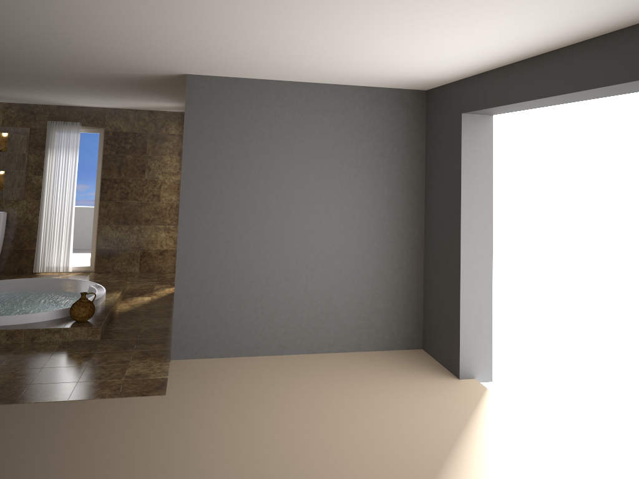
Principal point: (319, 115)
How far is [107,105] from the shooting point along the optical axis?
7892 mm

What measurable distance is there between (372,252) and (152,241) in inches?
176

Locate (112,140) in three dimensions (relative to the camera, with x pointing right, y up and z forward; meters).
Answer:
(-3.18, -0.39, 8.30)

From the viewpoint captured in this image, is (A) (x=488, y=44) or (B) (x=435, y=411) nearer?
(A) (x=488, y=44)

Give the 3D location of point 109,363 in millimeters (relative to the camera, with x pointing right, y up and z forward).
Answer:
(-1758, -2081, 4515)

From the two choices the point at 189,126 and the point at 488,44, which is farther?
the point at 189,126

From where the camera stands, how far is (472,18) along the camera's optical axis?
2817mm

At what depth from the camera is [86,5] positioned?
2812 millimetres

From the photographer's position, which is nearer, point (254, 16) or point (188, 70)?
point (254, 16)

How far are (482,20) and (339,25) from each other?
772mm

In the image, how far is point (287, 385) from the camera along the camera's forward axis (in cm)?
419

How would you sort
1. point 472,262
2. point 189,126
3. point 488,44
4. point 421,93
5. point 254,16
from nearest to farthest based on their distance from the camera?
point 254,16 → point 488,44 → point 472,262 → point 189,126 → point 421,93

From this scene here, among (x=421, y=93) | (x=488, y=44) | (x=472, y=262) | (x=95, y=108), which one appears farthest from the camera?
(x=95, y=108)

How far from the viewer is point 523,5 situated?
102 inches

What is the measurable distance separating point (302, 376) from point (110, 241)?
15.9 feet

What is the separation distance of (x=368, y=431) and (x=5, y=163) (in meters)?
6.78

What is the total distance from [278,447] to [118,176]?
19.2 ft

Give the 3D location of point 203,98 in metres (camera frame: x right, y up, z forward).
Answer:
(-1.05, 0.15, 4.90)

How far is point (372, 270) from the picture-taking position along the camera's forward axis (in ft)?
16.8

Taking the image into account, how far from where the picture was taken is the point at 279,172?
4997mm

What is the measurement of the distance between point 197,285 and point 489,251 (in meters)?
2.55

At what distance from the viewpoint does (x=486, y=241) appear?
4.59m

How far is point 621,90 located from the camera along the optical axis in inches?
122
